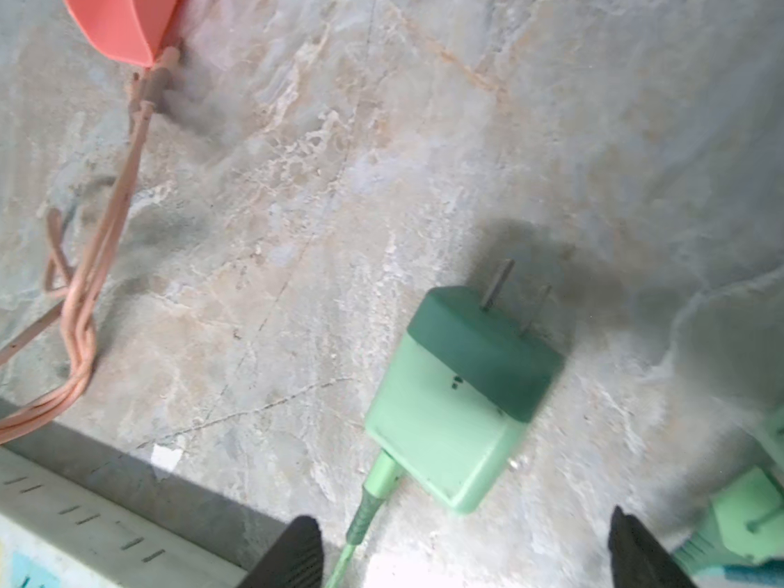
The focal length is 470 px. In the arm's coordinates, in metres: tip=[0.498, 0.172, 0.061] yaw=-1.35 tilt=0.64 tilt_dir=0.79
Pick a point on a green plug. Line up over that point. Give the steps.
Green plug: pixel (460, 396)
Spot straight below the gripper: (497, 489)
Gap right in the picture ≈ -0.007 m
Gap up in the picture ≈ 0.022 m
Picture right, in the arm's axes = (cos(yaw), sin(yaw)) = (cos(-1.35), sin(-1.35)) = (0.219, -0.976)
Picture up, in the arm's axes = (-sin(yaw), cos(yaw)) = (0.976, 0.219)
Move = gap right * picture right + gap up * picture up = -0.007 * (0.219, -0.976) + 0.022 * (0.976, 0.219) = (0.020, 0.012) m
New position = tip + move = (0.498, 0.172) + (0.020, 0.012) = (0.518, 0.184) m
Distance to move = sqrt(0.020^2 + 0.012^2) = 0.023 m
Lined up already (within 0.02 m)? 0.023 >= 0.02, so no
